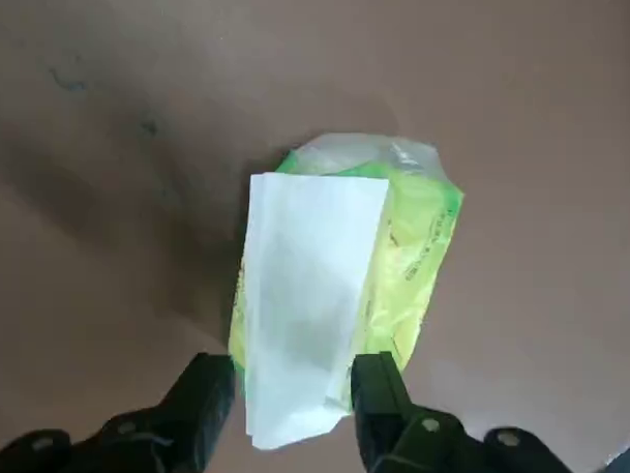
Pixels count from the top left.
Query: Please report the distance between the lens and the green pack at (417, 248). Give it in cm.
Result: Approximately 19.2cm.
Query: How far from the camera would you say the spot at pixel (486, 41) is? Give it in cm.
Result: Estimated at 21.6cm.
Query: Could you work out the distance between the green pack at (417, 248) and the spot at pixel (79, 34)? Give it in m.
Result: It comes to 0.172m.
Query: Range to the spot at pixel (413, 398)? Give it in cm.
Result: Looks like 30.6cm.
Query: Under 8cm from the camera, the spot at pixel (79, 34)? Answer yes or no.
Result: No
